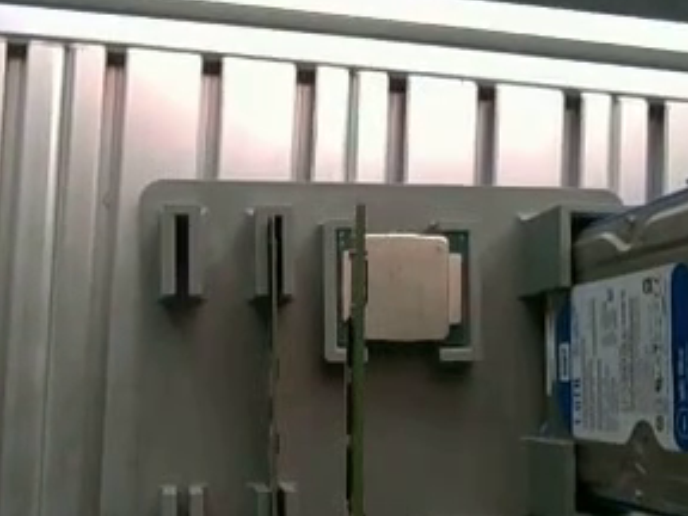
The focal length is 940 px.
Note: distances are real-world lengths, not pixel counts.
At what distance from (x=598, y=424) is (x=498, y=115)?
0.146 m

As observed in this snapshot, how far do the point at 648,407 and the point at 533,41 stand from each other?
18.9 centimetres

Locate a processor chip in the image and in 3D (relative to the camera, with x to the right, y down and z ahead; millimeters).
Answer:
(402, 287), at (23, 13, 382)

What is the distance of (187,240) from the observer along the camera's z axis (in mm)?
368

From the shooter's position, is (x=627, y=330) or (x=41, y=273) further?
(x=41, y=273)

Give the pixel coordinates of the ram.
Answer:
[354, 459]

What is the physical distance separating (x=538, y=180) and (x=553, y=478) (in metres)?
0.131

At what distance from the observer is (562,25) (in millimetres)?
434

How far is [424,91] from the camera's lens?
41.8cm

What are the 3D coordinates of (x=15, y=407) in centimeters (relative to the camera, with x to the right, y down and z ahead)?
(-13.1, 6.0, 36.7)

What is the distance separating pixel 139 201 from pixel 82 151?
32 millimetres

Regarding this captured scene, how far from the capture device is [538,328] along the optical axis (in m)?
0.406

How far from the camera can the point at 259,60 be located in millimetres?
407

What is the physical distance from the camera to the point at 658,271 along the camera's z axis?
31.2 centimetres

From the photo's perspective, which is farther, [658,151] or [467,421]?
[658,151]

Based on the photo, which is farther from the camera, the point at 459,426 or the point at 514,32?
the point at 514,32

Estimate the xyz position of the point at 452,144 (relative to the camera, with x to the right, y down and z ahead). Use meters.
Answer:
(0.047, -0.048, 0.417)

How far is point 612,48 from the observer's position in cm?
43.8

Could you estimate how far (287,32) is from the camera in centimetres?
41.3
